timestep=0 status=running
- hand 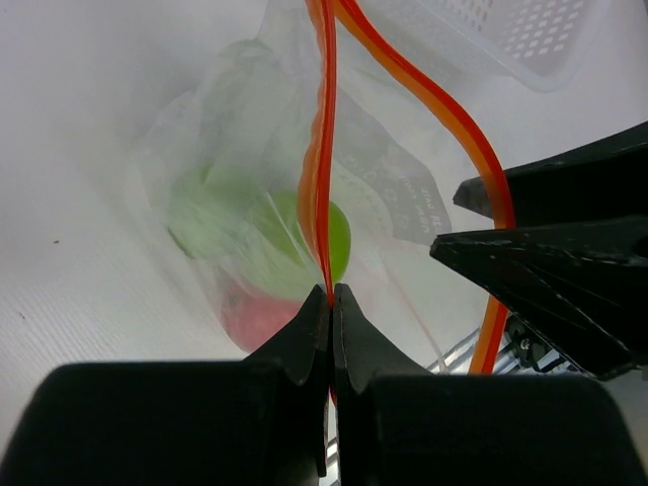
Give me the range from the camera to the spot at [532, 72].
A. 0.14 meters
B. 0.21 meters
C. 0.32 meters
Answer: C
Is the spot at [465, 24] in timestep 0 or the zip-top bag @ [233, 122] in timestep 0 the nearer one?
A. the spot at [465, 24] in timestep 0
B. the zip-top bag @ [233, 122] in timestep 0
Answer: A
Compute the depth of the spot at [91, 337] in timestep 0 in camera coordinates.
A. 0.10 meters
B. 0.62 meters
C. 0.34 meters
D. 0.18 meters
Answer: C
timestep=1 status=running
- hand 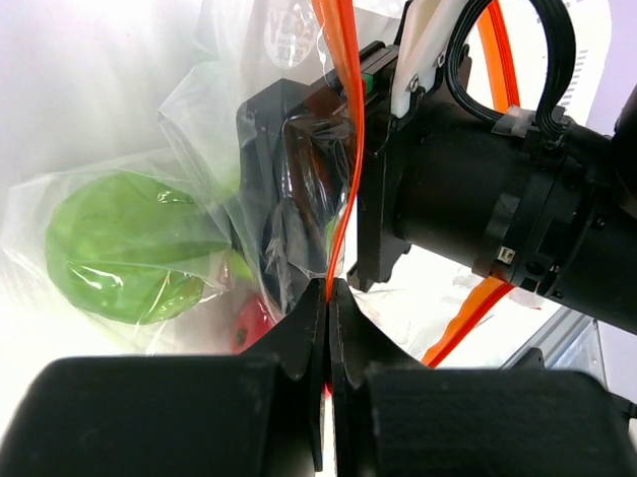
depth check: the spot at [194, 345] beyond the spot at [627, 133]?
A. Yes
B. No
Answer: A
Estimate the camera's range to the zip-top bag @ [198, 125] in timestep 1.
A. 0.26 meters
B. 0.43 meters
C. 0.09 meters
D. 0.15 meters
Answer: A
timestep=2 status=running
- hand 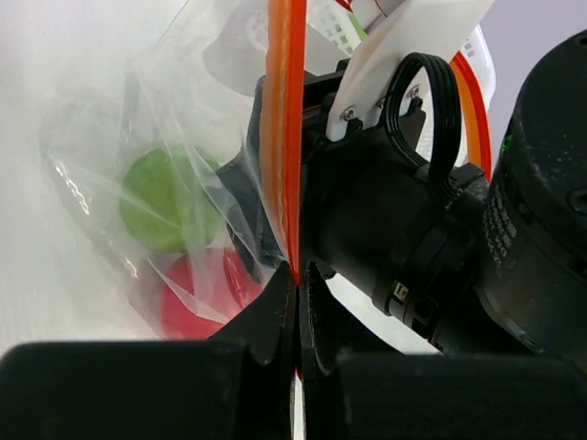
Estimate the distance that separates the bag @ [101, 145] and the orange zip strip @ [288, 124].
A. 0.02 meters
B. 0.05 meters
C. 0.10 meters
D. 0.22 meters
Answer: D
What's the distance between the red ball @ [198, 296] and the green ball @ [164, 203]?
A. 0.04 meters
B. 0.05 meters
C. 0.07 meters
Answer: C
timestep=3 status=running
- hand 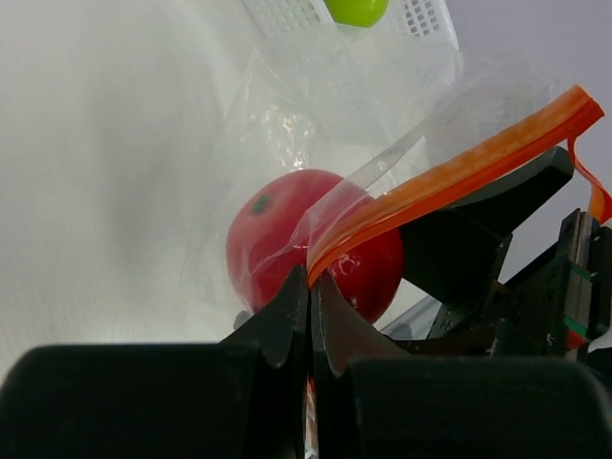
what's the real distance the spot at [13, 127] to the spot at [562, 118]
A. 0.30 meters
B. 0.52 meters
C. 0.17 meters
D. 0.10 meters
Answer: A
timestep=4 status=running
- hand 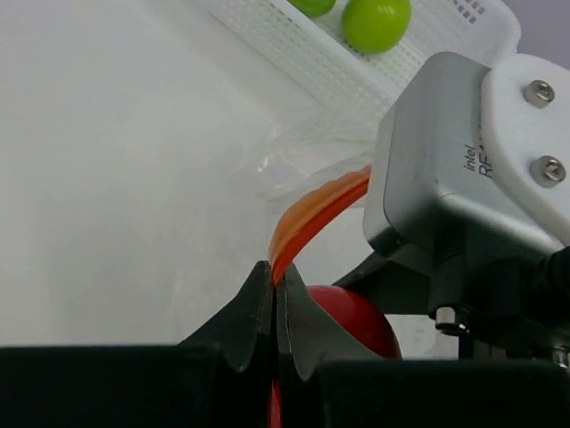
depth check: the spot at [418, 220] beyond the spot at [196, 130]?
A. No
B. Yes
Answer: A
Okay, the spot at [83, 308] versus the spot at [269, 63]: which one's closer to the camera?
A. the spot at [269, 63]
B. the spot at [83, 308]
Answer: B
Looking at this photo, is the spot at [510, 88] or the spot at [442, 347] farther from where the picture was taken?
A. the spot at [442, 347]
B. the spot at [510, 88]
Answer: A
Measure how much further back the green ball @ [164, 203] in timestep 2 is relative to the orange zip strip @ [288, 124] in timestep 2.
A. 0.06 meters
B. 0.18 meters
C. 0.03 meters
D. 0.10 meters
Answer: B
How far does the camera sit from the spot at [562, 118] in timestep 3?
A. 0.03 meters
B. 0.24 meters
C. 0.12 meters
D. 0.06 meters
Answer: C
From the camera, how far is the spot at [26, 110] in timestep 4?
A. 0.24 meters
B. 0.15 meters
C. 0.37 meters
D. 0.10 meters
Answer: C
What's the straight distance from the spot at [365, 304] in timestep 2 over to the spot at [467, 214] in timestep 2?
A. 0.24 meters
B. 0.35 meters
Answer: B
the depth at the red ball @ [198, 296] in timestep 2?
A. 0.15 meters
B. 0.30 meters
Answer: B
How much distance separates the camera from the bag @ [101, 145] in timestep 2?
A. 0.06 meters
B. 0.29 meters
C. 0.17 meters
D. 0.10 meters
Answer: B
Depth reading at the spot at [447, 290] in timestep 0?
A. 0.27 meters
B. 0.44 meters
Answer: B
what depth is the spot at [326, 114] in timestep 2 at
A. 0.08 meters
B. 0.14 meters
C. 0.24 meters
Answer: B
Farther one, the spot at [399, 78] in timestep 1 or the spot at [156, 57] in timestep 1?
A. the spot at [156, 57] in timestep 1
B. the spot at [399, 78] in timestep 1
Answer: A
